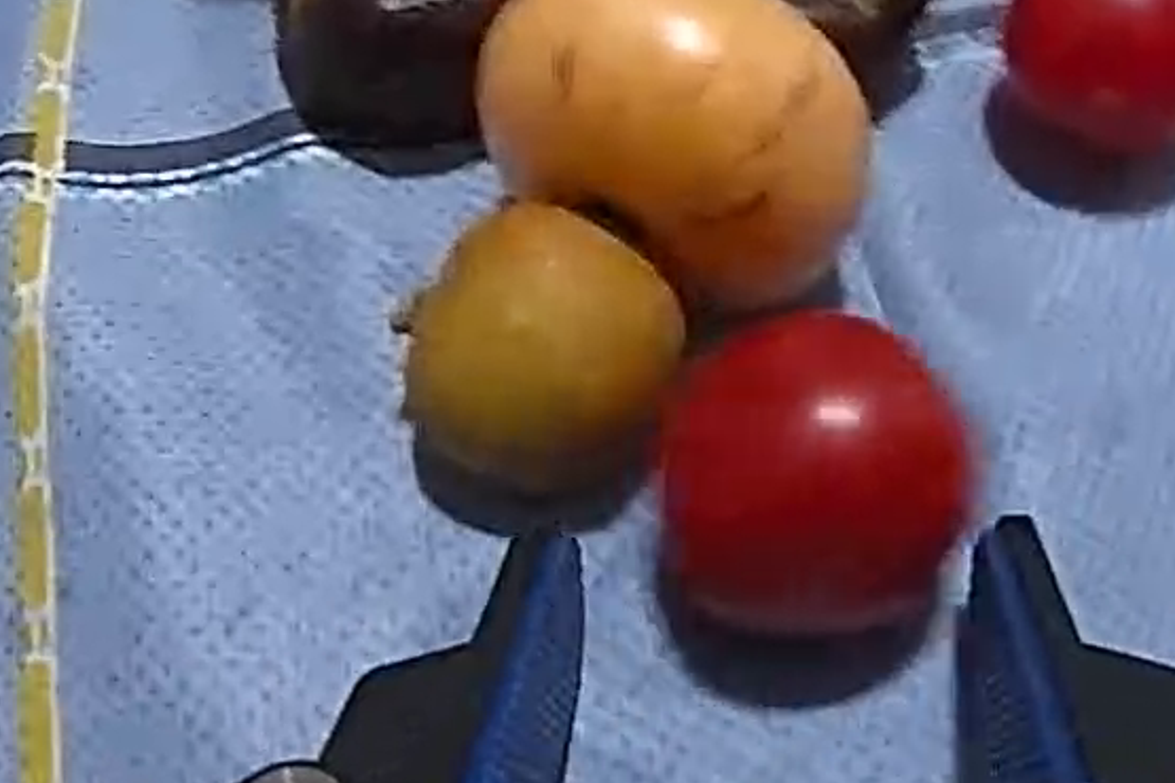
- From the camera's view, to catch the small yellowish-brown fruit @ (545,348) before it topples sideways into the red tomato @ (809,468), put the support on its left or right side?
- Right
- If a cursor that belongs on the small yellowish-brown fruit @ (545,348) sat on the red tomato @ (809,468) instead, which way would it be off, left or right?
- Right
